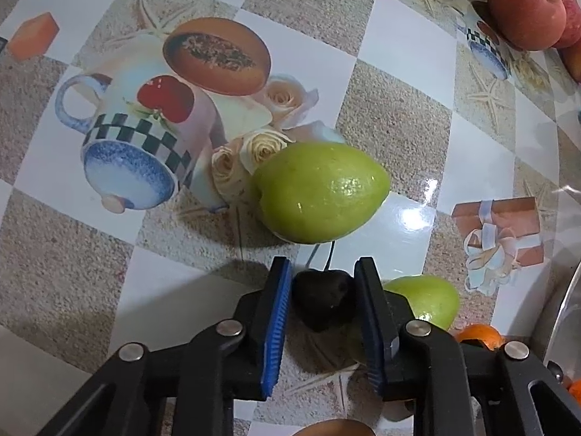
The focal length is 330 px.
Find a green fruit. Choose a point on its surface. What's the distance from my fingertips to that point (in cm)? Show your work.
Where the fingertips would meet: at (318, 265), depth ~ 13.1 cm
Green fruit: at (314, 191), depth ~ 11.1 cm
Forward = object depth - fingertip depth = 11.1 - 13.1 = -2.0 cm
Right of the fingertips ~ -0.1 cm
Down from the fingertips ~ -3.1 cm
Distance = sqrt(forward**2 + right**2 + down**2) = sqrt((-2.0)**2 + (-0.1)**2 + (-3.1)**2) = 3.7 cm
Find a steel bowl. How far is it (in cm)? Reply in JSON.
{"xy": [580, 332], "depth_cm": 21.5}
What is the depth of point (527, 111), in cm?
22.0
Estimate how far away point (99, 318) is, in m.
0.101
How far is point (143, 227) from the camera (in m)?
0.117
